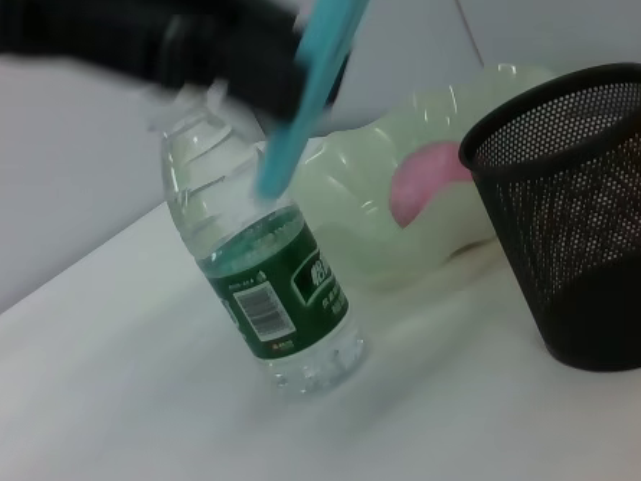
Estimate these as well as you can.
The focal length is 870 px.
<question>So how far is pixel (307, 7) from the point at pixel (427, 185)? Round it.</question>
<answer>14 in.</answer>
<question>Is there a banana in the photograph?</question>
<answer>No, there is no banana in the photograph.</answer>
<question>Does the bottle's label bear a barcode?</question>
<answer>Yes, a barcode is visible on the label.</answer>
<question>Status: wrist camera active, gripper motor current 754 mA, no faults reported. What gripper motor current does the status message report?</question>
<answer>754 mA</answer>
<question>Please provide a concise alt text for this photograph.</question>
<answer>A robot gripper is positioned above a white surface holding a labelled plastic bottle, a black mesh container and a translucent plastic item.</answer>
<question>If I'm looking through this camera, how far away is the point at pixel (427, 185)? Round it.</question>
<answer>20 in.</answer>
